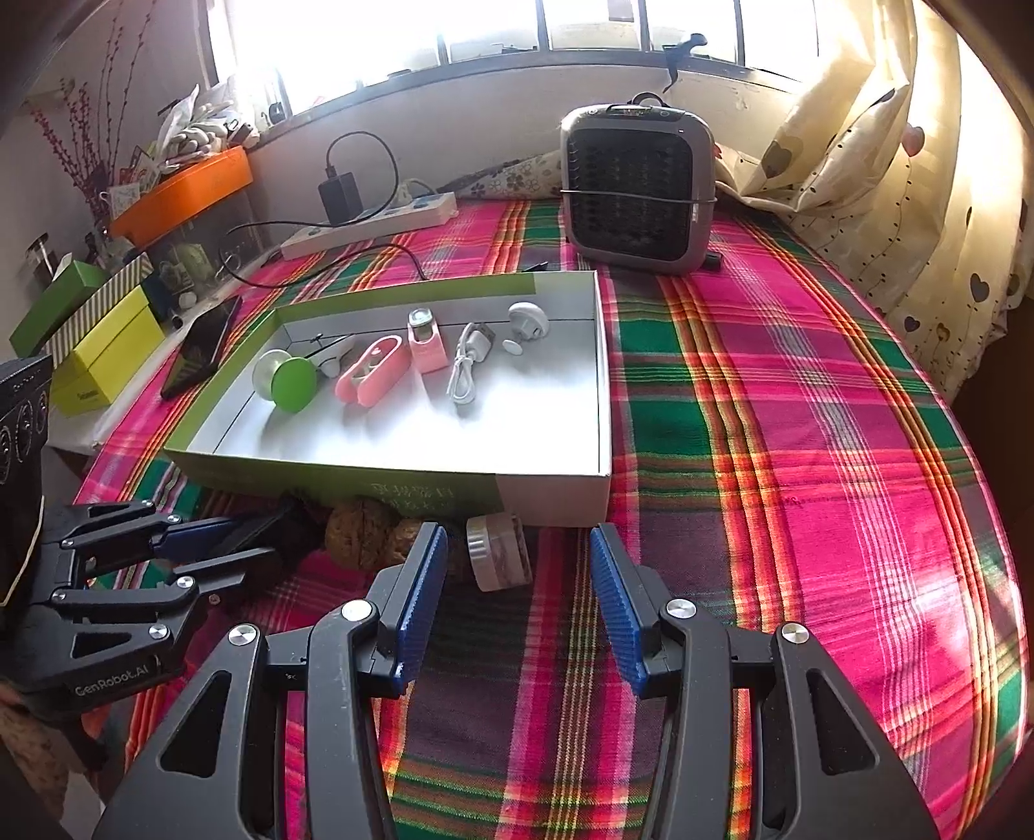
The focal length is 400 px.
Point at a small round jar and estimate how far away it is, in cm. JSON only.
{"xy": [498, 550], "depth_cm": 12.8}
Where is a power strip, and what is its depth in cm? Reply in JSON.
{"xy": [369, 227], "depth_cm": 43.5}
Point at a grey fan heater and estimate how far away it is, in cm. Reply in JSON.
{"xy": [637, 188], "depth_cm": 23.6}
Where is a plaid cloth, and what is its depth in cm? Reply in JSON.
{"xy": [808, 453], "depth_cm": 15.7}
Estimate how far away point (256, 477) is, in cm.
15.9
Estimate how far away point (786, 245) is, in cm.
32.8
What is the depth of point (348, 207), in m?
0.44
